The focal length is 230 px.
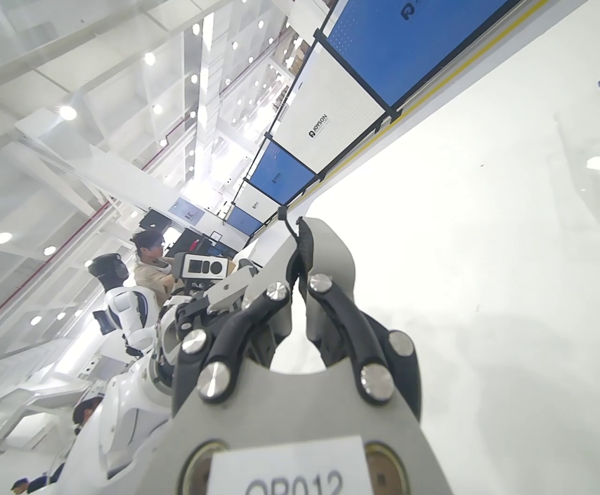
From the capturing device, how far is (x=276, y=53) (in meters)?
5.897

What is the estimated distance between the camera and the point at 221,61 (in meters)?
5.255

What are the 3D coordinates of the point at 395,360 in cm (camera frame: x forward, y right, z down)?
(6.6, 2.9, 3.9)

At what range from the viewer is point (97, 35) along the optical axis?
398.4 cm

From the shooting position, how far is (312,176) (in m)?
3.409

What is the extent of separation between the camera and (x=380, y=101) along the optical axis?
2.185 metres

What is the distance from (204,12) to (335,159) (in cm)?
487.8

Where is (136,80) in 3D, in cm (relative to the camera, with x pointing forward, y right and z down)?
(463.5, -374.2, -342.8)

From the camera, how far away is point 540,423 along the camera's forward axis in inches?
4.65

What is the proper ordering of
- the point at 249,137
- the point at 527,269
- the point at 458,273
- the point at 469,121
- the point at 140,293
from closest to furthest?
the point at 527,269
the point at 458,273
the point at 469,121
the point at 140,293
the point at 249,137

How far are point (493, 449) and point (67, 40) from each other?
21.853ft

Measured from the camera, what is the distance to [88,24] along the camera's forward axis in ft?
12.308

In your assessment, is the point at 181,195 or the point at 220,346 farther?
the point at 181,195

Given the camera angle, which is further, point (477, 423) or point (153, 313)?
point (153, 313)

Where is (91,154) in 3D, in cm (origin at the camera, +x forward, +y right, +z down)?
(412.9, -424.6, -159.2)

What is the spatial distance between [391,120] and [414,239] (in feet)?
8.118

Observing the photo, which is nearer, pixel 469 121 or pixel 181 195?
pixel 469 121

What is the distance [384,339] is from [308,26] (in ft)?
22.085

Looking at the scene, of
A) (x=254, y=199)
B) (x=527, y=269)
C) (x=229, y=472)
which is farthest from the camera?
(x=254, y=199)

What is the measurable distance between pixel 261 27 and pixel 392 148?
7.609 metres

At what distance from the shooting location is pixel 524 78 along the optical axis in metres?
0.277

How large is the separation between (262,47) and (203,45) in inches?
68.20

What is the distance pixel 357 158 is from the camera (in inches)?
99.40
